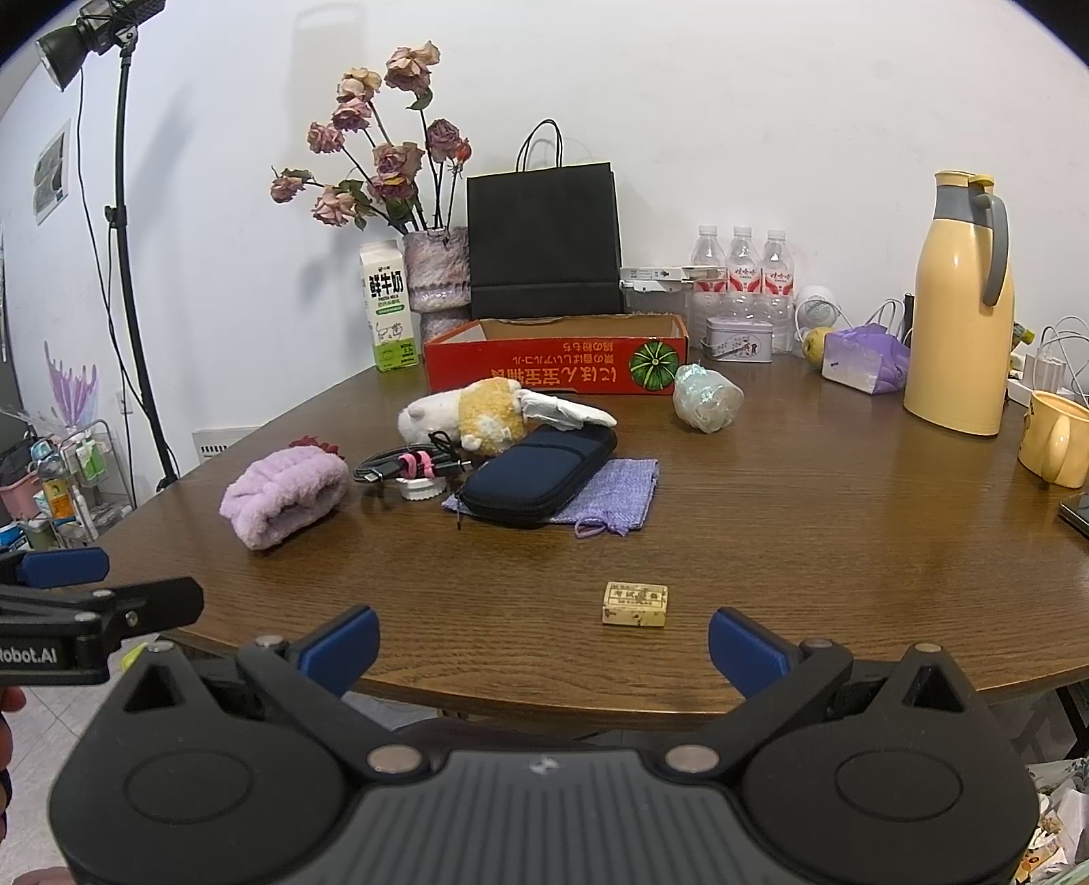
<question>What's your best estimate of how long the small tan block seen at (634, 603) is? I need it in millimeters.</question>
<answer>31 mm.</answer>
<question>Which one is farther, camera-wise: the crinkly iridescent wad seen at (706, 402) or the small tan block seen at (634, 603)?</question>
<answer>The crinkly iridescent wad.</answer>
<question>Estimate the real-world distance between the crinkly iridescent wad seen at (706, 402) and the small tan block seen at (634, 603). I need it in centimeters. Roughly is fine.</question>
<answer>27 cm.</answer>
